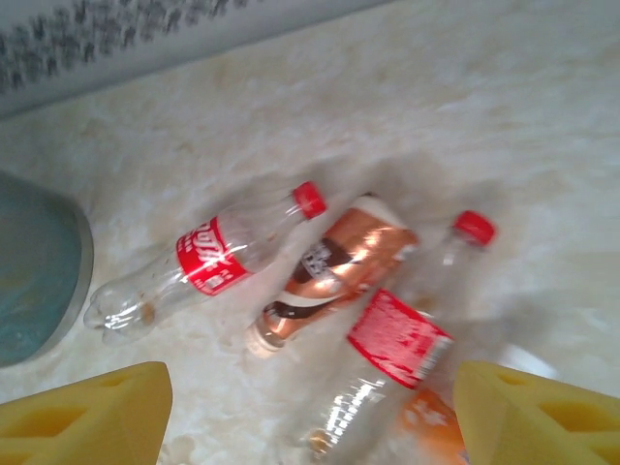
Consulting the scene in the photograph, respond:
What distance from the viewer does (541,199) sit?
29.8 centimetres

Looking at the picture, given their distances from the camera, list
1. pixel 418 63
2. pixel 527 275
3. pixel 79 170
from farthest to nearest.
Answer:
pixel 79 170 > pixel 418 63 > pixel 527 275

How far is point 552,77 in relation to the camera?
31.6cm

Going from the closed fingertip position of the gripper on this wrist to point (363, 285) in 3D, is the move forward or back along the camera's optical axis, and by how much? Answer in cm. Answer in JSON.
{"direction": "forward", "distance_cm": 19.2}

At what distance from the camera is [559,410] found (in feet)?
0.230

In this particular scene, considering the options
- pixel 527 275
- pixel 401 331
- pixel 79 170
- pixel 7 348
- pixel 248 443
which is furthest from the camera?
pixel 79 170

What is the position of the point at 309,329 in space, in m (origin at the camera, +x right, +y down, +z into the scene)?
(-0.001, 0.082, 0.335)

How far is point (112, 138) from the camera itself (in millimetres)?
470

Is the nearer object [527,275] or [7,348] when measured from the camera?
[527,275]

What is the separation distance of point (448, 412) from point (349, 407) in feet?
0.235

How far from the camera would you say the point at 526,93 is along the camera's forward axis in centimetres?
32.0

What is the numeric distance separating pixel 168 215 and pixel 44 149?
0.244m

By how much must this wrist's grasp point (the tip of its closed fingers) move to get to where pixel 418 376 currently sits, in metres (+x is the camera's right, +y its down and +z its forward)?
(0.073, 0.059, 0.163)

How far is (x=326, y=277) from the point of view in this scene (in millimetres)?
282

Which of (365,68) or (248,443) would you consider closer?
(248,443)

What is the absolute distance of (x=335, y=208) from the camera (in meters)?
0.353

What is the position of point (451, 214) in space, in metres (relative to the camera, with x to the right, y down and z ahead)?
(0.118, -0.018, 0.318)

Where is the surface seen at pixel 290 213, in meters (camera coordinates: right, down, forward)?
(-0.017, -0.020, 0.332)

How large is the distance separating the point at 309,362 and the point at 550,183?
0.803 feet

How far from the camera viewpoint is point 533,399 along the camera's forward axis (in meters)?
0.070

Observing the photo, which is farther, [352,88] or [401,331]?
[352,88]

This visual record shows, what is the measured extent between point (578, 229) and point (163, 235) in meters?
0.383

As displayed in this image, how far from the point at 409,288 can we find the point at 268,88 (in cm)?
25.6

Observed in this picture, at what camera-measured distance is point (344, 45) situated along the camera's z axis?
390 millimetres

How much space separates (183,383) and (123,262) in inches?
6.01

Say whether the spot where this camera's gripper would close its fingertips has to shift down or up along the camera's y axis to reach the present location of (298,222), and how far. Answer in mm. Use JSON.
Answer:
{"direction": "up", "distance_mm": 48}

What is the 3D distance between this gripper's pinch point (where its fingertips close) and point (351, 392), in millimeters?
188
